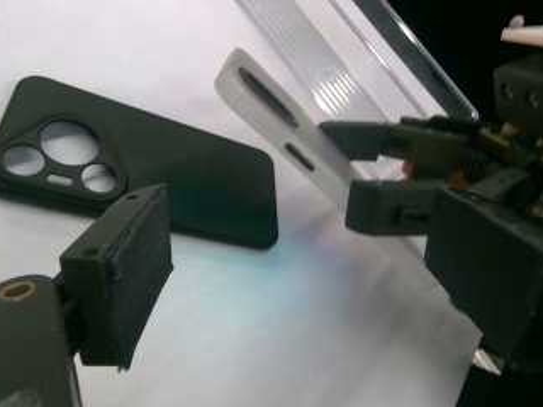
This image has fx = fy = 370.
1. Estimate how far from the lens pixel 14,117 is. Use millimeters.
184 millimeters
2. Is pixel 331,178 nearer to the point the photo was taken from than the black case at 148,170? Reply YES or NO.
YES
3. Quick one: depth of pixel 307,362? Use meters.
0.223 meters
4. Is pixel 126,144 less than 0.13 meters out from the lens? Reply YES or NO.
NO
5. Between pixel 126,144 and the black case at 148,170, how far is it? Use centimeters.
2.0 centimeters
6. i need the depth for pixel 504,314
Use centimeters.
7.8 centimeters
